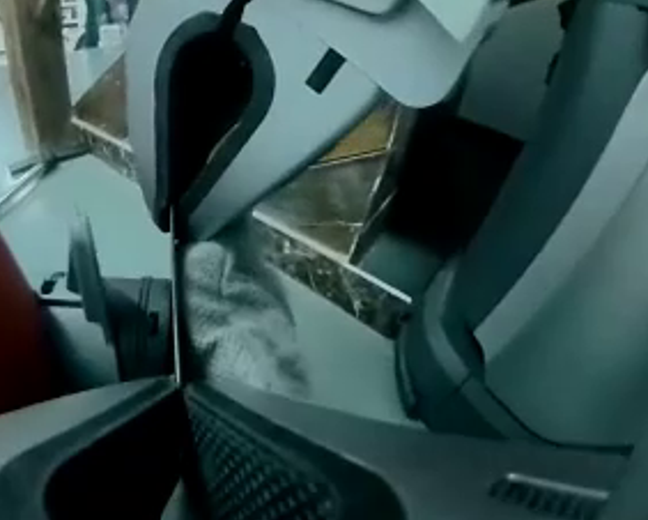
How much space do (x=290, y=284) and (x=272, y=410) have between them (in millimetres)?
676

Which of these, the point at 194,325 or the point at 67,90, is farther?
the point at 67,90

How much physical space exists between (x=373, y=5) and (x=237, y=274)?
108 mm

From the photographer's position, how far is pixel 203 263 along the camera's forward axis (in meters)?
0.138

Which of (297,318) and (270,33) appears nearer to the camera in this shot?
(270,33)

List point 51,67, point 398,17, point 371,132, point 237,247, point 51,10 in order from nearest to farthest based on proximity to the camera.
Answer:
point 398,17 → point 237,247 → point 371,132 → point 51,10 → point 51,67

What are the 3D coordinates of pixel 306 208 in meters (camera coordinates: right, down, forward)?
(-0.029, -0.095, 0.656)

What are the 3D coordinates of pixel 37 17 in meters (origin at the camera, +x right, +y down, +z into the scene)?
(-0.744, -0.696, 0.599)

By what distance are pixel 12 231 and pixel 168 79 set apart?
0.823 metres

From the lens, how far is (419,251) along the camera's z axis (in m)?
0.922

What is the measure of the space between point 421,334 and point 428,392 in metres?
0.089

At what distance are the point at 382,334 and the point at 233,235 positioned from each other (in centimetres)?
60.6

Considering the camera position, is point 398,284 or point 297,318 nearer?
point 297,318

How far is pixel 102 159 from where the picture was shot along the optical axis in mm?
909

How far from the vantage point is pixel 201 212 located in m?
0.136

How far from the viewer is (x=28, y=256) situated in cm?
56.7

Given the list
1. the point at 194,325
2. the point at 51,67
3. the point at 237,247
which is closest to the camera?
the point at 194,325

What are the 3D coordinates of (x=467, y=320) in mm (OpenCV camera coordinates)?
(205, 86, 526)

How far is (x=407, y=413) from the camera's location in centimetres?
60.4

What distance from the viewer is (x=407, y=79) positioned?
0.362ft

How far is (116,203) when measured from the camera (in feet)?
2.575

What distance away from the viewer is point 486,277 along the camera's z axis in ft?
1.694

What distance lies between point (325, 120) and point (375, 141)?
44.5cm
